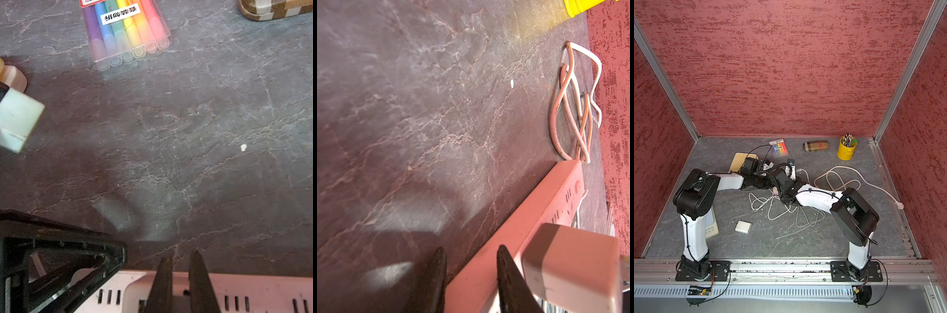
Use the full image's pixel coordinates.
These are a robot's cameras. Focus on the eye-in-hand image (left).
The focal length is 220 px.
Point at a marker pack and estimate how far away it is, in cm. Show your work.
Position in the image: (124, 18)
Endpoints: (88, 31), (158, 8)
Size in the image = sqrt((158 - 88)^2 + (31 - 8)^2) = 74 px
True size ≈ 9.3 cm
Depth = focal length * true size / size in the image = 220 * 9.3 / 74 = 27.6 cm
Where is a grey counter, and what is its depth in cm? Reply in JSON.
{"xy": [204, 123], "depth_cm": 22.6}
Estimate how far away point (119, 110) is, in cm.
24.2
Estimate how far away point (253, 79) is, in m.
0.242
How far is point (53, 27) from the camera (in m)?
0.308
